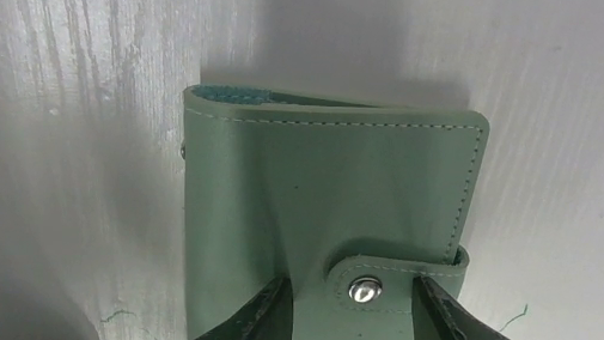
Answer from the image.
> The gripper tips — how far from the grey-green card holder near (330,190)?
30 mm
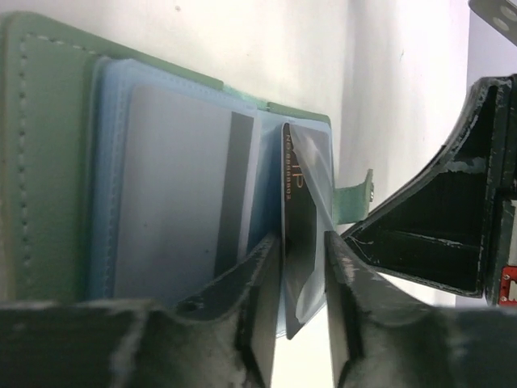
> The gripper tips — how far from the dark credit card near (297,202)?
17 mm
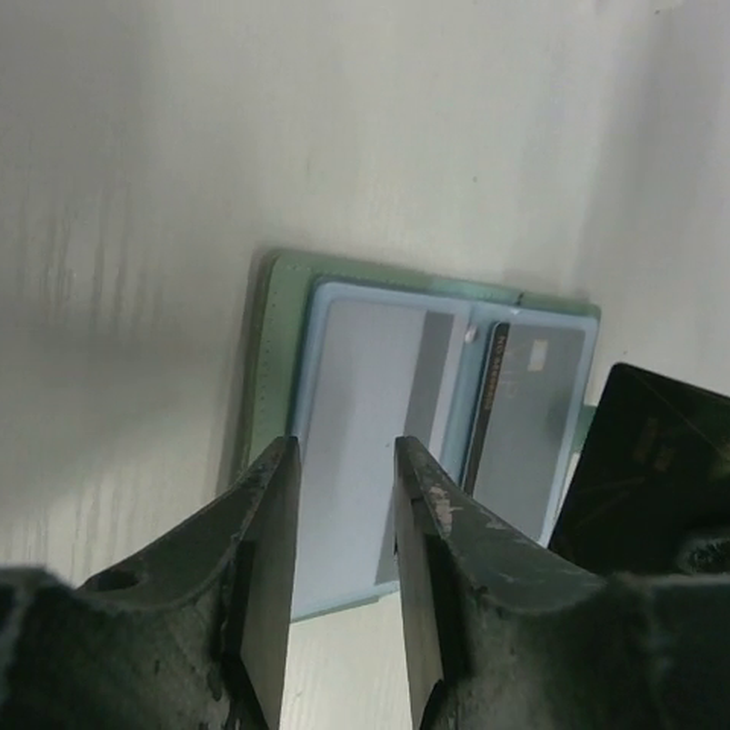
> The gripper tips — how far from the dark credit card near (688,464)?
100 mm
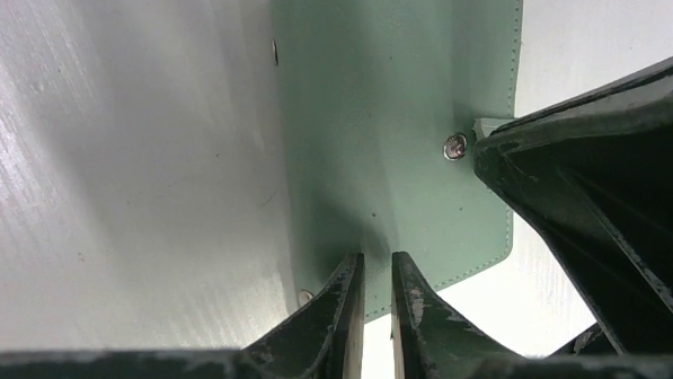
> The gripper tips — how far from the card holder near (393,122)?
43 mm
